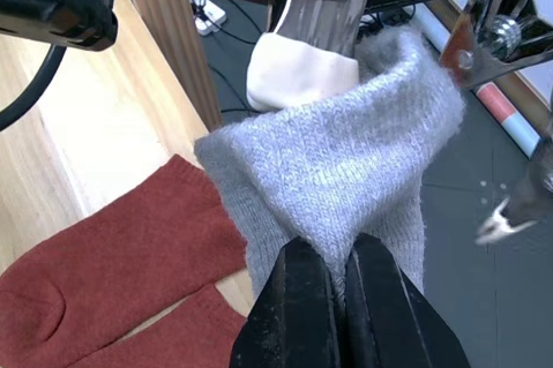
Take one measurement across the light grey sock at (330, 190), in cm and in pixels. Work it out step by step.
Physical size ~ 5.0 cm
Opposite edges: (239, 230), (446, 141)
Apparent size = sqrt((446 - 239)**2 + (230 - 141)**2) = 225 px
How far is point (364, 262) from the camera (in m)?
0.080
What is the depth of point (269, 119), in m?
0.088
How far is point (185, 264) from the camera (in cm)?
27.4
